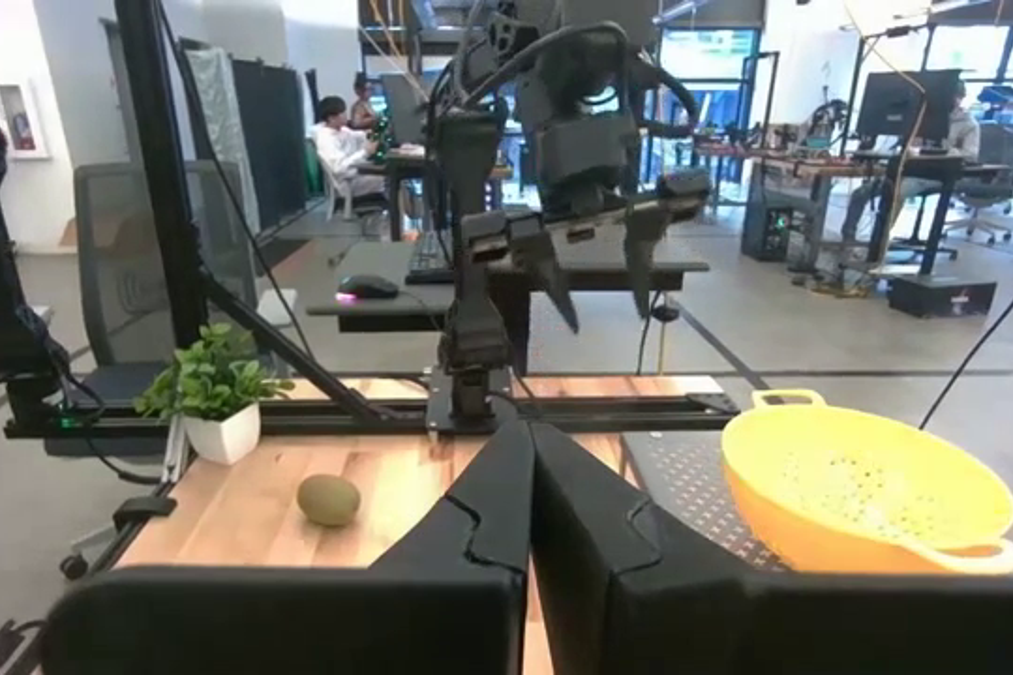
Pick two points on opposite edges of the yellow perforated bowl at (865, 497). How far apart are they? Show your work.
Real size ≈ 15.5 cm
Opposite edges: (728, 481), (1000, 481)
Apparent size = 1000 − 728 = 272 px
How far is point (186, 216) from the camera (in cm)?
74.0
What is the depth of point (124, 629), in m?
0.035
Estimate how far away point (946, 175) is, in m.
4.007
